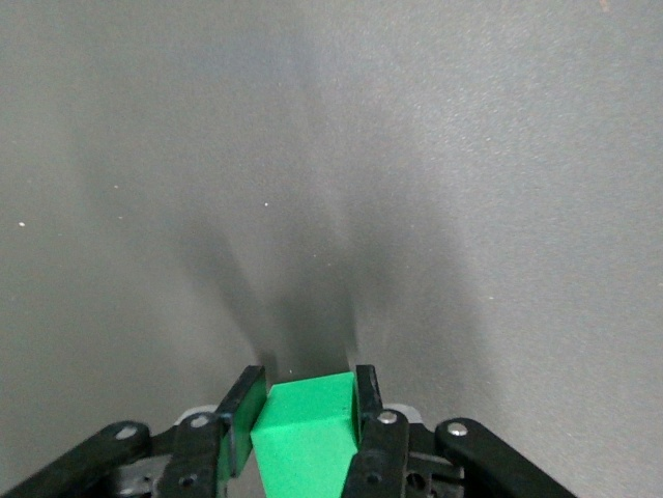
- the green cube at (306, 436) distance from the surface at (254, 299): 6.3 cm
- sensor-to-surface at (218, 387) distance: 18.2 cm
